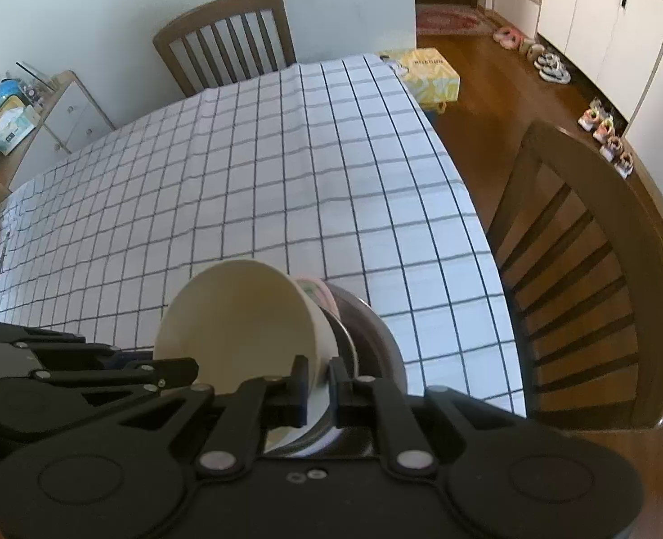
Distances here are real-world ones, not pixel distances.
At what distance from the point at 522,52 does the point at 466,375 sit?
243.3 centimetres

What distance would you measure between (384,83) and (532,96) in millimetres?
1646

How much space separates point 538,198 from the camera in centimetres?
114.0

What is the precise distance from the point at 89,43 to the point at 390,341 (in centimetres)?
137.3

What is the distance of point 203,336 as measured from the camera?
0.187 metres

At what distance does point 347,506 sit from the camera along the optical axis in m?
0.044

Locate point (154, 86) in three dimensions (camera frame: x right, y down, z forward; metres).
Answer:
(-0.678, -0.725, 1.031)

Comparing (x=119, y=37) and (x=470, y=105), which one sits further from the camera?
(x=470, y=105)

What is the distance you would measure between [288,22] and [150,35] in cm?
49.0

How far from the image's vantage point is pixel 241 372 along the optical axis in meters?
0.183

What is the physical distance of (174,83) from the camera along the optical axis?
1047 millimetres

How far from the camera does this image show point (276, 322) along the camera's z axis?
0.601ft

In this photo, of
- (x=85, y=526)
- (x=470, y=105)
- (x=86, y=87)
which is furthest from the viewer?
(x=470, y=105)

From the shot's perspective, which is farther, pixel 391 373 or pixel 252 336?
pixel 391 373

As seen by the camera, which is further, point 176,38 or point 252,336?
point 176,38

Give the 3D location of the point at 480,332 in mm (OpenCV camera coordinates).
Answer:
(140, 58, 289)

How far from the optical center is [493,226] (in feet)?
2.012

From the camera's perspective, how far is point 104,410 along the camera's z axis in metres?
0.093

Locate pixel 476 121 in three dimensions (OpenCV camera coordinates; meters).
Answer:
(0.712, -0.729, 1.425)

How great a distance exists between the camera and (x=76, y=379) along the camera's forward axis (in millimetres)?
107

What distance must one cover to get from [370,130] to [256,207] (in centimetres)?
18.4

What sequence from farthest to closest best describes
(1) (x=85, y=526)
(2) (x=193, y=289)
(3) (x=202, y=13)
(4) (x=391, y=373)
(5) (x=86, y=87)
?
(5) (x=86, y=87)
(3) (x=202, y=13)
(4) (x=391, y=373)
(2) (x=193, y=289)
(1) (x=85, y=526)

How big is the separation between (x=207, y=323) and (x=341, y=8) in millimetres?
1182
